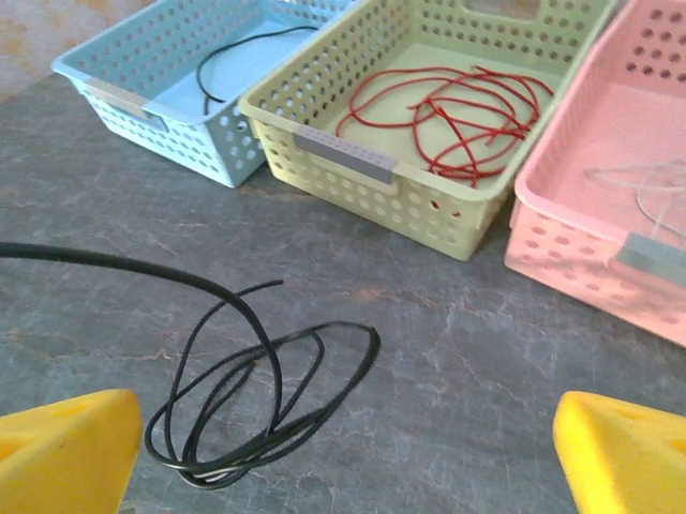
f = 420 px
**Question:** Going by the picture, should the blue basket at x=205, y=145 be shifted left or right to make it more off-centre?
**Answer:** left

**Question:** Moving the pink basket at x=579, y=269 which way, right or left, would make it more off-centre in the picture?
**Answer:** right

